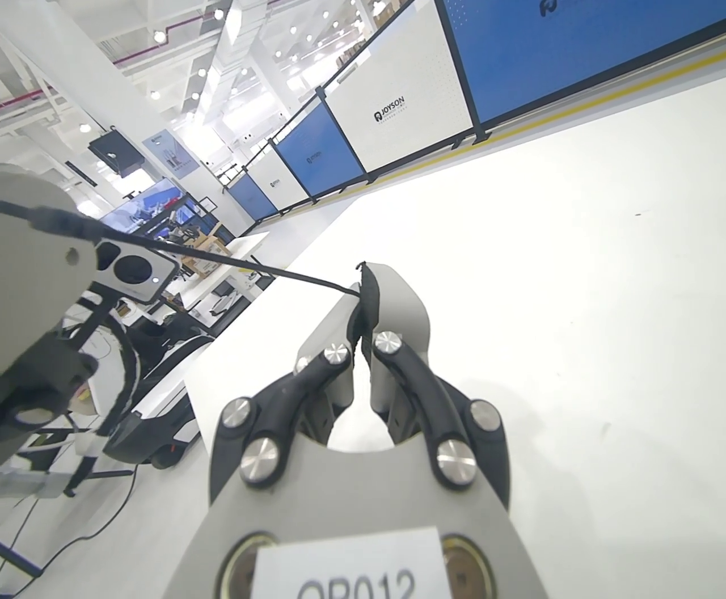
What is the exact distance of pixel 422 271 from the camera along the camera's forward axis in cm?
30.8

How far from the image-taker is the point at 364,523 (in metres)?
0.046

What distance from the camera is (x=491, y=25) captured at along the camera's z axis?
162.3cm

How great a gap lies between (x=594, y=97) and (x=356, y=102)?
181.3 centimetres

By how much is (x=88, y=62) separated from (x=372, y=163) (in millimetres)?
3487

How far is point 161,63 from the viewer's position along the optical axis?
4.035 m

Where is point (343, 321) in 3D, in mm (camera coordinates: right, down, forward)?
(-9, 13, 104)

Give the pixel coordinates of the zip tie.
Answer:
[282, 274]

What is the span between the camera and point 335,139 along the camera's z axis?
9.292 feet

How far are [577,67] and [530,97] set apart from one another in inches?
10.63

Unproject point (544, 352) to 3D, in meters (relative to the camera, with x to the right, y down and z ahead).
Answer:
(0.119, 0.043, 0.172)

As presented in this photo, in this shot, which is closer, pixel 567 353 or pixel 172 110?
pixel 567 353

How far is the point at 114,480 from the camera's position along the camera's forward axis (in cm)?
171.1

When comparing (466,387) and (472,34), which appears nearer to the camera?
(466,387)

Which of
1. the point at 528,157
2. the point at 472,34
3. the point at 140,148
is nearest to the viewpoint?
the point at 528,157

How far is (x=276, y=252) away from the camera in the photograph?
312.7cm

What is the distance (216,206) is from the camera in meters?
4.035

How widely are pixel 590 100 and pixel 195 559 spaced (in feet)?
8.025
